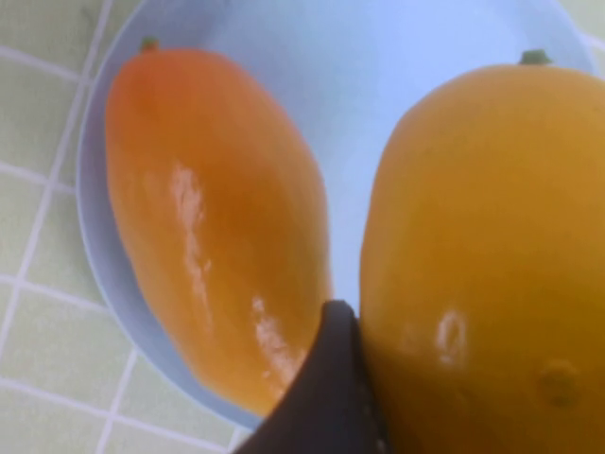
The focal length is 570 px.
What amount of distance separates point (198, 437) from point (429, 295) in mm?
165

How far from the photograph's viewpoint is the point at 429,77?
0.695 feet

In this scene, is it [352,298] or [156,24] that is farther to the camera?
[352,298]

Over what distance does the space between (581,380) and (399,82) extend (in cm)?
15.1

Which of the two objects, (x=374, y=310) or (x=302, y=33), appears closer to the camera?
(x=374, y=310)

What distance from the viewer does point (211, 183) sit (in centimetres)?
14.6

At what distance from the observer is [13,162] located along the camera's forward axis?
211mm

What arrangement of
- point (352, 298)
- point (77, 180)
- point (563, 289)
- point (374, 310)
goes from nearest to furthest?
point (563, 289) → point (374, 310) → point (77, 180) → point (352, 298)

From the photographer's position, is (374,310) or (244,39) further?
(244,39)

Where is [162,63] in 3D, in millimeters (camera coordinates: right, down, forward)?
(-39, -50, 163)

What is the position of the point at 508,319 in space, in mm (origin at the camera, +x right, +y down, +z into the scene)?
(31, 12, 86)

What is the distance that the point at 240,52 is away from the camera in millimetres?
205

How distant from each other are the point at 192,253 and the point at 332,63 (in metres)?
0.098

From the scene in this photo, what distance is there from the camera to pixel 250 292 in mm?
151

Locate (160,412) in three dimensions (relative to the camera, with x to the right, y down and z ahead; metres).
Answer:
(-0.055, 0.068, 0.227)

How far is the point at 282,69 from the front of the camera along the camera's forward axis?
0.206m

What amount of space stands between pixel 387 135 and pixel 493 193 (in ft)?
0.399

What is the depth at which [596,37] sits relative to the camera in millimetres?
216

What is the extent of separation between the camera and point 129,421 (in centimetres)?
22.7

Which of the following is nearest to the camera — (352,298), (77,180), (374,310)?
(374,310)

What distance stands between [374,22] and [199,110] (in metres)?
0.091

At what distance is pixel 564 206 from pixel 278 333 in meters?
0.086

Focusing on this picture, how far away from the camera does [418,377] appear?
9.2 cm
